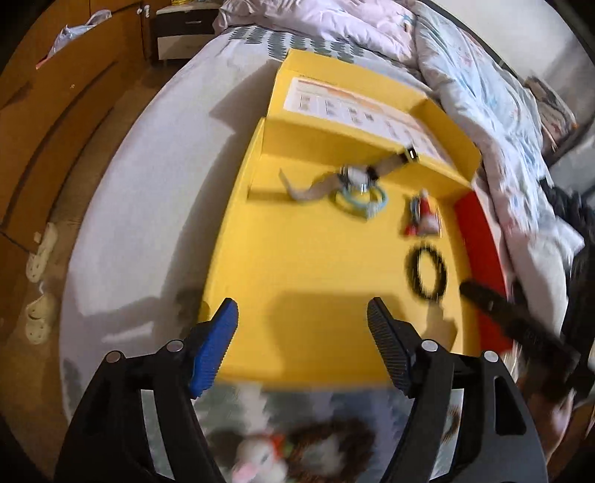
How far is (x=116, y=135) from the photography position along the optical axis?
2.258 ft

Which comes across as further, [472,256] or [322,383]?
[472,256]

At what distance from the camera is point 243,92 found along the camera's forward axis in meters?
0.30

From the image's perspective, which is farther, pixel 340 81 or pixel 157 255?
pixel 340 81

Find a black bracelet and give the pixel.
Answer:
(428, 273)

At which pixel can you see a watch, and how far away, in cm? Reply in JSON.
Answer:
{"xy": [353, 177], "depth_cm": 25.6}

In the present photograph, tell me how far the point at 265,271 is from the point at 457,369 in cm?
17.1

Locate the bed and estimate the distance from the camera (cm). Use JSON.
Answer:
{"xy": [141, 193], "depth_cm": 20.5}

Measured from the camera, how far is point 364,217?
0.26m

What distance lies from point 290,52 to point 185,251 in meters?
0.41

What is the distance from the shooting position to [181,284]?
0.589 feet

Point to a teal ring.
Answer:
[359, 199]

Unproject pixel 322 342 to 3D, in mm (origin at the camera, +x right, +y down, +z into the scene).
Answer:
(20, 87, 184)

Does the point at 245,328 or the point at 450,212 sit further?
the point at 450,212

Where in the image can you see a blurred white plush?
(257, 461)

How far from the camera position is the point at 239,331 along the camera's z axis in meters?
0.18

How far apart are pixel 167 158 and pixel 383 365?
321 millimetres

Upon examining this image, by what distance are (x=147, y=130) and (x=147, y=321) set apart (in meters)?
0.26

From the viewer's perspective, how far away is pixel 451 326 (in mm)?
214

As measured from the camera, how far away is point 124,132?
0.71 meters

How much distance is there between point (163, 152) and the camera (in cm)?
23.1

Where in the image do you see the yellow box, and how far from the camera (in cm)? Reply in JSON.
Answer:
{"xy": [298, 268], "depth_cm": 21.2}

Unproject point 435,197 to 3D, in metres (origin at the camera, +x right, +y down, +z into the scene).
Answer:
(0.212, -0.070, 0.309)
